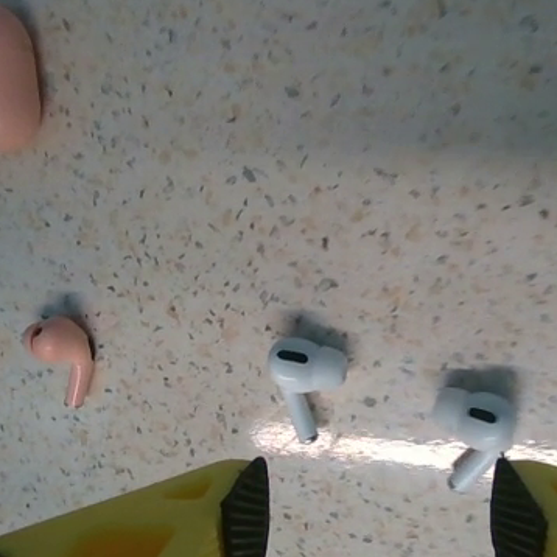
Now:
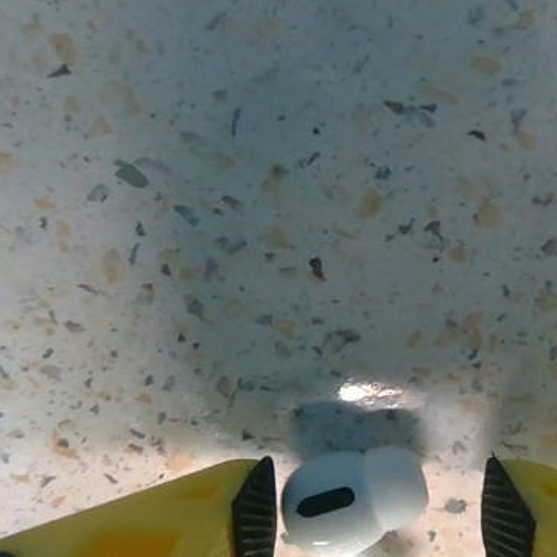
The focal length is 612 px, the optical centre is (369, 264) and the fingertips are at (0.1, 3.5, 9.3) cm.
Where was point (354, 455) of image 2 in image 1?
[315, 345]
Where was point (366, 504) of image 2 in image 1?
[312, 369]
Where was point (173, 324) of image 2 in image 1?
[247, 255]
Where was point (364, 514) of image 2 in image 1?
[307, 373]
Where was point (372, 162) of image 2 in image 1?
[362, 195]
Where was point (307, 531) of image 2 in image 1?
[276, 365]
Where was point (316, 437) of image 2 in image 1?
[302, 337]
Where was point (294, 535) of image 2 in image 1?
[269, 366]
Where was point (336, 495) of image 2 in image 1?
[299, 356]
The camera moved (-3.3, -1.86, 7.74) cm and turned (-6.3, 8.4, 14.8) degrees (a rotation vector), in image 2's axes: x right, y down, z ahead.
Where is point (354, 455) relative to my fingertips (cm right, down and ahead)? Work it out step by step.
Same point in image 1: (315, 345)
Lens distortion: small
With the camera's turn undone = (315, 345) rotated by (6.3, -8.4, -14.8) degrees = (239, 302)
Disparity in y = 302 − 455 = -153 px
Pixels from centre = 302 − 264 = 38 px
Depth = (focal length × move down − pixels from centre × move ahead) ÷ disparity = (612 × (-1.86) − 38 × 7.74) ÷ (-153) = (-1138.32 − 294.12) ÷ (-153) = -1432.44 ÷ (-153) = 9.4 cm
Right of the camera = (x − centre x) × depth ÷ focal length = (354 − 369) × 9.4 ÷ 612 = -0.2 cm
Down from the camera = (y − centre y) × depth ÷ focal length = (455 − 264) × 9.4 ÷ 612 = 2.9 cm
From the fingertips = (right, down, depth) − fingertips = (-0.2, 2.9, 9.4) − (0.1, 3.5, 9.3) = (-0.3, -0.6, 0.1) cm
Would the fingertips close on that exact spot? yes
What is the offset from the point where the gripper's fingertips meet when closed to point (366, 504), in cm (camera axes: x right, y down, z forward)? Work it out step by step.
Same point in image 1: (312, 369)
Lens distortion: small
With the camera's turn undone = (312, 369) rotated by (6.3, -8.4, -14.8) degrees = (243, 326)
Disparity in y = 326 − 504 = -178 px
Pixels from centre = 326 − 264 = 62 px
Depth = (focal length × move down − pixels from centre × move ahead) ÷ disparity = (612 × (-1.86) − 62 × 7.74) ÷ (-178) = (-1138.32 − 479.88) ÷ (-178) = -1618.2 ÷ (-178) = 9.1 cm
Right of the camera = (x − centre x) × depth ÷ focal length = (366 − 369) × 9.1 ÷ 612 = 0.0 cm
Down from the camera = (y − centre y) × depth ÷ focal length = (504 − 264) × 9.1 ÷ 612 = 3.6 cm
From the fingertips = (right, down, depth) − fingertips = (0.0, 3.6, 9.1) − (0.1, 3.5, 9.3) = (-0.1, 0.1, -0.2) cm
Would the fingertips close on that exact spot? yes
